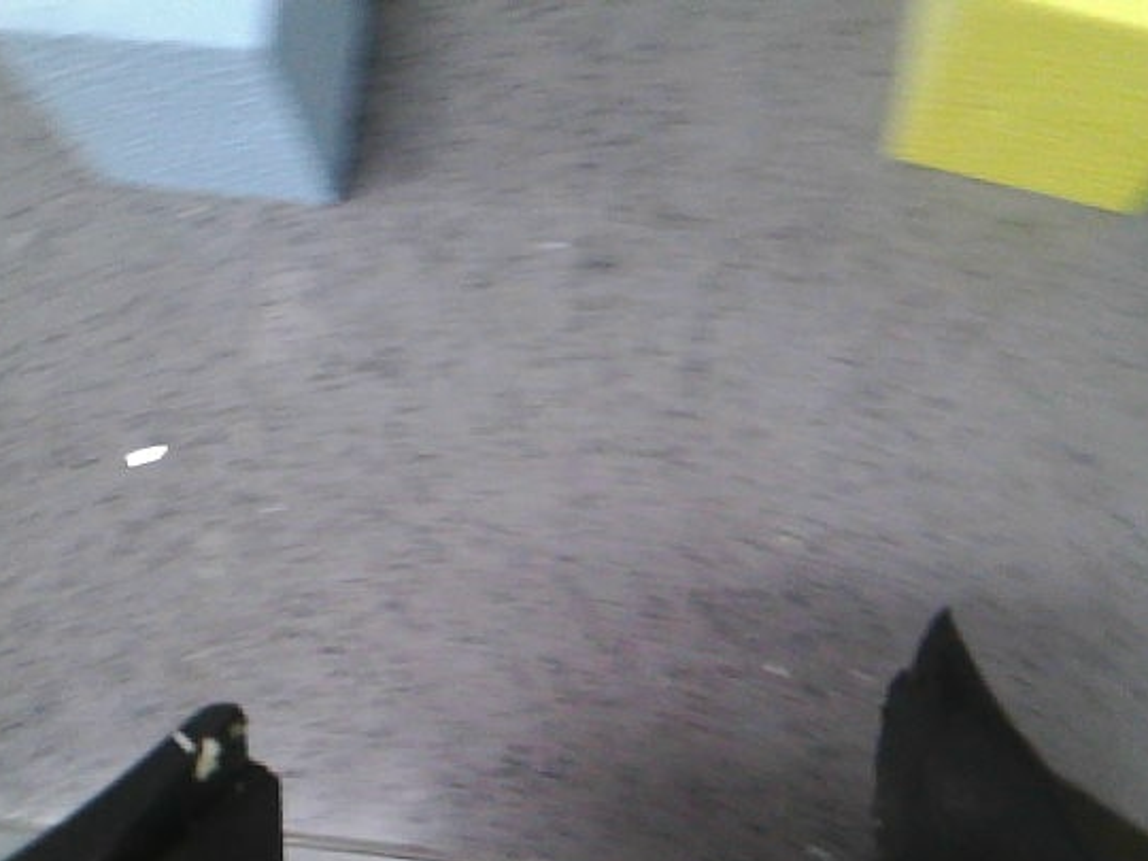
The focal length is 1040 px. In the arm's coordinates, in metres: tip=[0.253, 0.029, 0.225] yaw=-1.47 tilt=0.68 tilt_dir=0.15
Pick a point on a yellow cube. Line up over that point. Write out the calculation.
Yellow cube: at (1081, 100)
Going straight down, the gripper lands at: (596, 803)
Offset right in the image ≈ 0.112 m
Offset up in the image ≈ 0.145 m
Image right, in the arm's axes = (cos(yaw), sin(yaw)) = (cos(-1.47), sin(-1.47)) = (0.101, -0.995)
Image up, in the arm's axes = (-sin(yaw), cos(yaw)) = (0.995, 0.101)
Move = offset right · image right + offset up · image up = 0.112 · (0.101, -0.995) + 0.145 · (0.995, 0.101) = (0.156, -0.097) m
Target = tip + move = (0.253, 0.029) + (0.156, -0.097) = (0.409, -0.068) m
Length of the move = √(0.156² + (-0.097)²) = 0.184 m
Already lined up (within 0.02 m)? 0.184 ≥ 0.02, so no
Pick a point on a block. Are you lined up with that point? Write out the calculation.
Block: at (226, 96)
Going straight down, the gripper lands at: (596, 803)
Offset right in the image ≈ -0.075 m
Offset up in the image ≈ 0.149 m
Image right, in the arm's axes = (cos(yaw), sin(yaw)) = (cos(-1.47), sin(-1.47)) = (0.101, -0.995)
Image up, in the arm's axes = (-sin(yaw), cos(yaw)) = (0.995, 0.101)
Move = offset right · image right + offset up · image up = -0.075 · (0.101, -0.995) + 0.149 · (0.995, 0.101) = (0.141, 0.090) m
Target = tip + move = (0.253, 0.029) + (0.141, 0.090) = (0.394, 0.119) m
Length of the move = √(0.141² + 0.090²) = 0.167 m
Lined up (within 0.02 m)? 0.167 ≥ 0.02, so no
